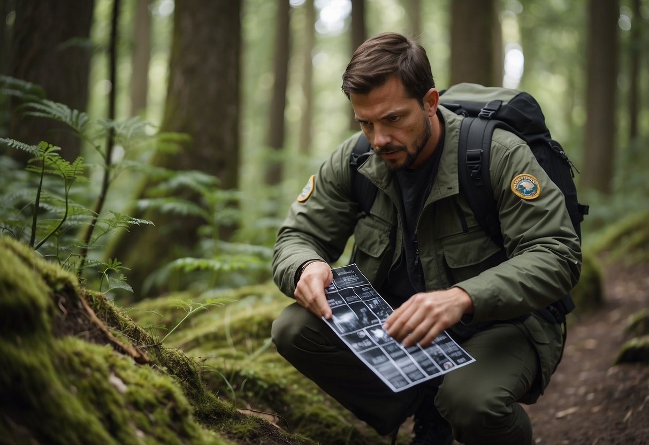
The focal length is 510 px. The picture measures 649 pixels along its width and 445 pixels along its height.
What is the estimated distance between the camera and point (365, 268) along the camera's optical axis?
2.99 meters

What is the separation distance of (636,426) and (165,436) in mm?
2970

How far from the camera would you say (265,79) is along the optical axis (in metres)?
24.0

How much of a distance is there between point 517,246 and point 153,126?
256cm

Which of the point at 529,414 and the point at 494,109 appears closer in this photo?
the point at 494,109

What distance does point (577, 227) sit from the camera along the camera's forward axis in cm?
274

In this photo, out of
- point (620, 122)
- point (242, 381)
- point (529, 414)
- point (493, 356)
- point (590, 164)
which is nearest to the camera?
point (493, 356)

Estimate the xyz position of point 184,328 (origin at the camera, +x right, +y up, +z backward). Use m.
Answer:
(-1.21, -0.91, -4.35)

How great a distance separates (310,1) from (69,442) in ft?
59.0

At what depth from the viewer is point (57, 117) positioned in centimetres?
323

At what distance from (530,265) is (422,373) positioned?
696mm

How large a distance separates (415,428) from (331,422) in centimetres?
53

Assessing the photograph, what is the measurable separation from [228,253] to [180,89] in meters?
2.12

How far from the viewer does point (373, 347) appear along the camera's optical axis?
2.16m

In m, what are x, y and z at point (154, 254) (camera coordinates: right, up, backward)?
(-1.93, -0.36, -5.73)

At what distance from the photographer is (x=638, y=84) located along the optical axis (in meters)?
16.8

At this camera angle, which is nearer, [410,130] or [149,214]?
[410,130]

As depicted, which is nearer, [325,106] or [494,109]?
[494,109]

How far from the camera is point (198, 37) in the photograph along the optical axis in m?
6.24

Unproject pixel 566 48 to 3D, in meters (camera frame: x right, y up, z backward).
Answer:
(10.22, 7.35, -21.31)

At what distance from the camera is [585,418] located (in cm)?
365

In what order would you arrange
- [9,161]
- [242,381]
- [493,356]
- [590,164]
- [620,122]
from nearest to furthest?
1. [493,356]
2. [242,381]
3. [9,161]
4. [590,164]
5. [620,122]

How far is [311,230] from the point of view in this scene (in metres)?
3.04
